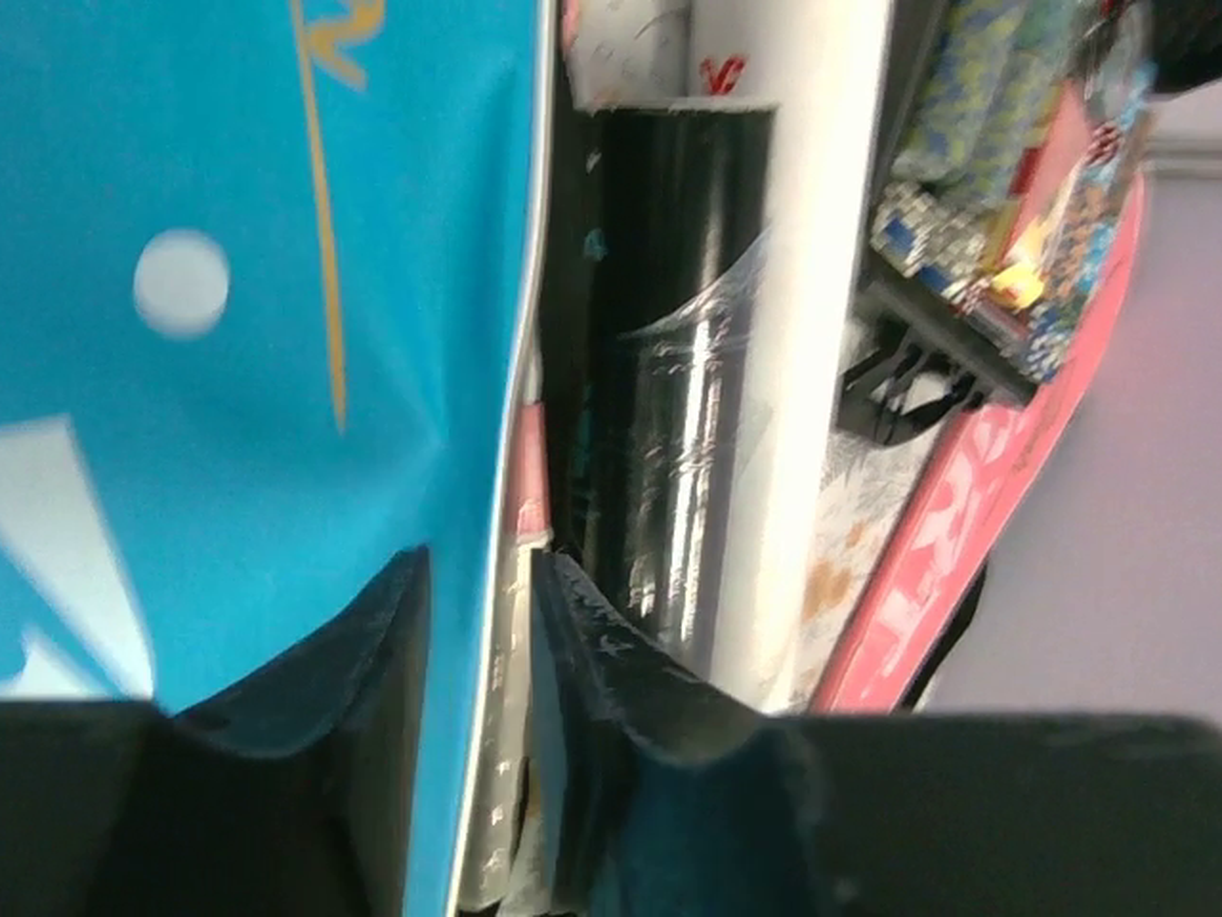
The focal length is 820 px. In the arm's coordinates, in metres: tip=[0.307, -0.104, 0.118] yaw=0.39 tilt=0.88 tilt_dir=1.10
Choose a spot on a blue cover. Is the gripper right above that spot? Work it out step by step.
Blue cover: pixel (109, 237)
Going straight down, the gripper lands at: (284, 467)
Gap right in the image ≈ -0.029 m
Gap up in the image ≈ 0.055 m
Image right, in the arm's axes = (cos(yaw), sin(yaw)) = (cos(0.39), sin(0.39)) = (0.925, 0.380)
Image up, in the arm's axes = (-sin(yaw), cos(yaw)) = (-0.380, 0.925)
Move = gap right × image right + gap up × image up = -0.029 × (0.925, 0.380) + 0.055 × (-0.380, 0.925) = (-0.048, 0.040) m
Target = tip + move = (0.307, -0.104) + (-0.048, 0.040) = (0.259, -0.064) m
Distance to move = √((-0.048)² + 0.040²) = 0.062 m
Lined up (within 0.02 m)? 0.062 ≥ 0.02, so no
